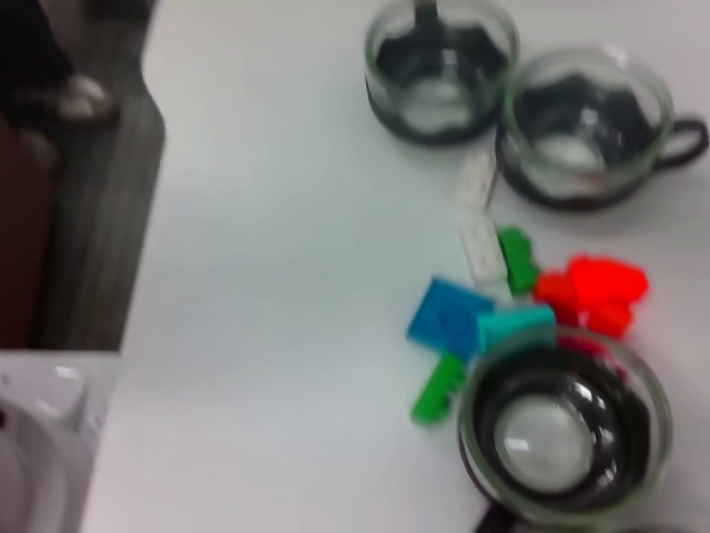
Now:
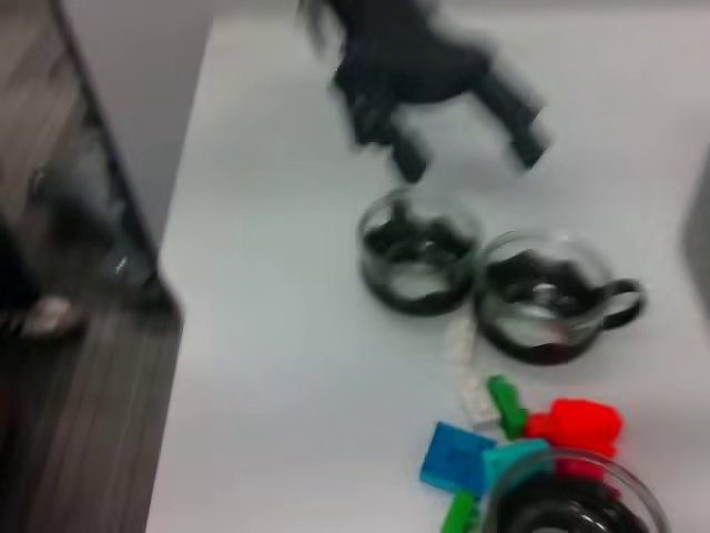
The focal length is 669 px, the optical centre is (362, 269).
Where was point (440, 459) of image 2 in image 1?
[432, 317]
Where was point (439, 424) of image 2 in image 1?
[435, 282]
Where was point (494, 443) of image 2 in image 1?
[493, 305]
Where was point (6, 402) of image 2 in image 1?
[47, 185]
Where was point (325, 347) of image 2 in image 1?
[321, 178]
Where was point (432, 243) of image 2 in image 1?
[459, 57]
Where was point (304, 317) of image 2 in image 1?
[300, 140]
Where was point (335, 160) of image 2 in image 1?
out of view
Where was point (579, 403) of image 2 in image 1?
[602, 265]
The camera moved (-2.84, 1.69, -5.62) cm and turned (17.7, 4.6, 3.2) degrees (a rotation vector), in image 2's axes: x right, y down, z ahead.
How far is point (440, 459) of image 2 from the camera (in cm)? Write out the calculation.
In image 1: (432, 317)
Lens distortion: small
With the camera's turn undone = (432, 317) rotated by (-17.7, -4.6, -3.2) degrees = (390, 533)
Shift in y = 533 − 459 = 74 px
Pixels from centre = 533 − 269 = 264 px
Depth = (focal length × move down − pixels from centre × move ahead) ÷ shift = (669 × 1.69 − 264 × (-5.62)) ÷ 74 = (1130.61 − (-1483.68)) ÷ 74 = 2614.29 ÷ 74 = 35.3 cm
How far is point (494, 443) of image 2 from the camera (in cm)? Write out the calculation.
In image 1: (493, 305)
Lens distortion: small
With the camera's turn undone = (493, 305) rotated by (-17.7, -4.6, -3.2) degrees = (452, 514)
Shift in y = 514 − 443 = 71 px
Pixels from centre = 514 − 269 = 245 px
Depth = (focal length × move down − pixels from centre × move ahead) ÷ shift = (669 × 1.69 − 245 × (-5.62)) ÷ 71 = (1130.61 − (-1376.9)) ÷ 71 = 2507.51 ÷ 71 = 35.3 cm
